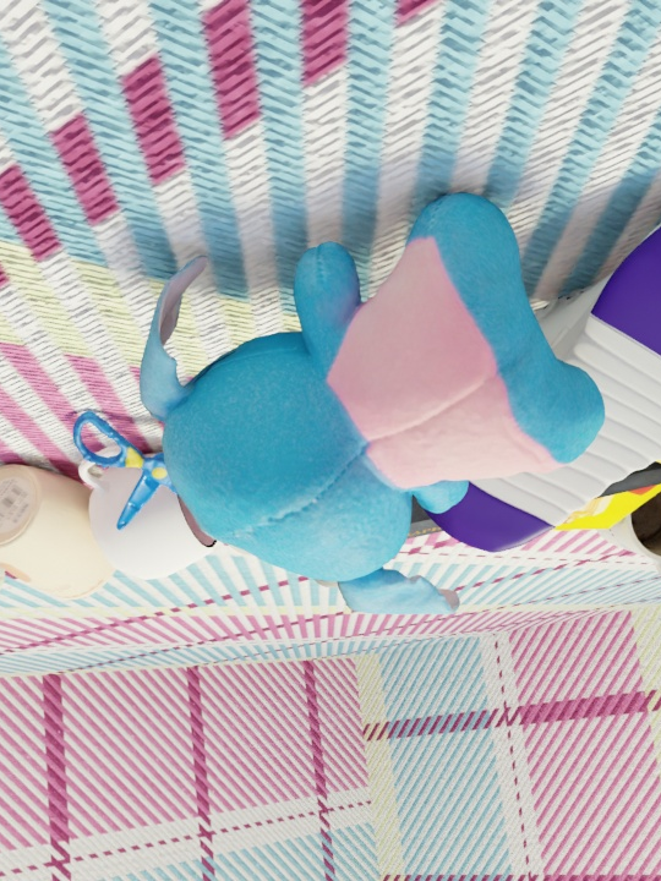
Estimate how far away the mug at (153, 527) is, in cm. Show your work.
Opposite edges: (83, 460), (175, 573)
Actual size ≈ 10.3 cm
Size in the image = √((175 - 83)² + (573 - 460)²) = 146 px
Focal length ≈ 1120 px
Distance from the camera = focal length × actual size / size in the image = 1120 × 10.3 / 146 = 79.0 cm
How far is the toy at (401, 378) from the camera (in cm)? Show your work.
Opposite edges: (143, 401), (604, 401)
Actual size ≈ 20.7 cm
Size in the image = 604 - 143 = 461 px
Distance from the camera = focal length × actual size / size in the image = 1120 × 20.7 / 461 = 50.3 cm
